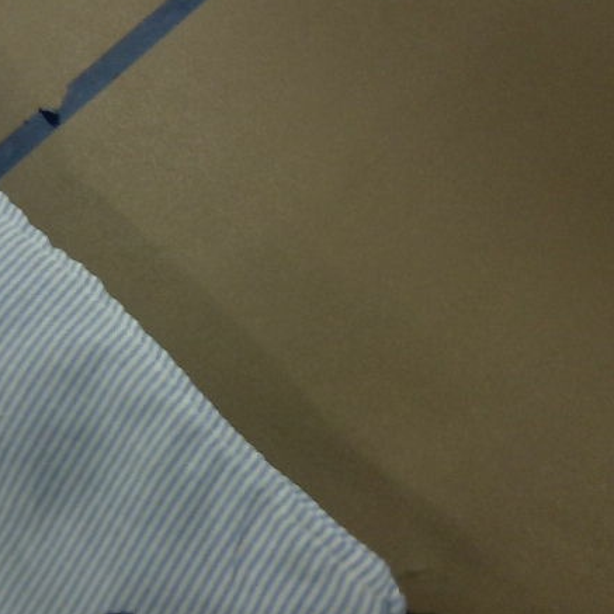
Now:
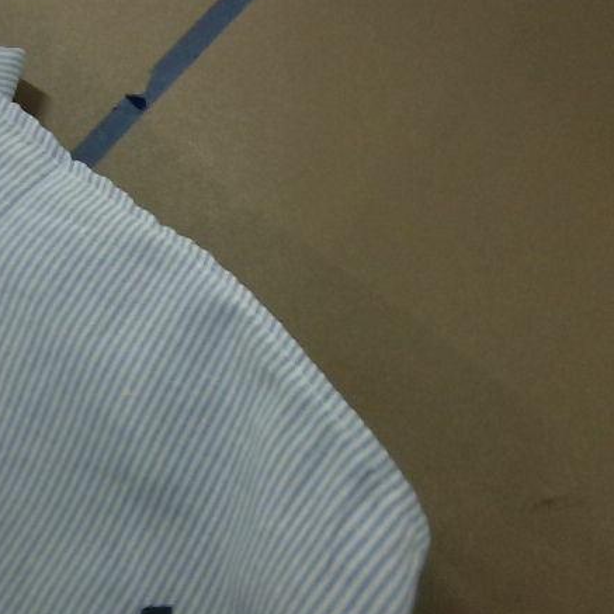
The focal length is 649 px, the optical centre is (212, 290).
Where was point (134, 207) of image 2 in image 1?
[27, 225]
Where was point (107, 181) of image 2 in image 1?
[3, 197]
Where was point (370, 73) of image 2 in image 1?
[290, 112]
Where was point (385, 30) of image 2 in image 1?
[312, 68]
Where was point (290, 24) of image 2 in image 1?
[217, 52]
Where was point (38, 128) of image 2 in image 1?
out of view
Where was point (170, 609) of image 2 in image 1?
out of view
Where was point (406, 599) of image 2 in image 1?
out of view
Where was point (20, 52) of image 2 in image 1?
out of view
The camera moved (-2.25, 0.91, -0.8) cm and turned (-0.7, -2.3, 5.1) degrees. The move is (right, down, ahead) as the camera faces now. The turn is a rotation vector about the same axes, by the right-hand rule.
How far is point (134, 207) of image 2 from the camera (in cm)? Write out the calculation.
In image 1: (27, 225)
Lens distortion: small
With the camera's turn undone = (27, 225) rotated by (0.7, 2.3, -5.1) degrees = (49, 233)
Disparity in x = 49 − 134 = -85 px
Pixels from centre = 49 − 212 = -163 px
Depth = (focal length × move right − pixels from centre × move ahead) / disparity = (649 × (-2.25) − (-163) × (-0.8)) / (-85) = (-1460.25 − 130.4) / (-85) = -1590.65 / (-85) = 18.7 cm
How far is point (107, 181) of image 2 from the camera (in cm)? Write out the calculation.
In image 1: (3, 197)
Lens distortion: small
With the camera's turn undone = (3, 197) rotated by (0.7, 2.3, -5.1) degrees = (23, 208)
Disparity in x = 23 − 107 = -84 px
Pixels from centre = 23 − 212 = -189 px
Depth = (focal length × move right − pixels from centre × move ahead) / disparity = (649 × (-2.25) − (-189) × (-0.8)) / (-84) = (-1460.25 − 151.2) / (-84) = -1611.45 / (-84) = 19.2 cm
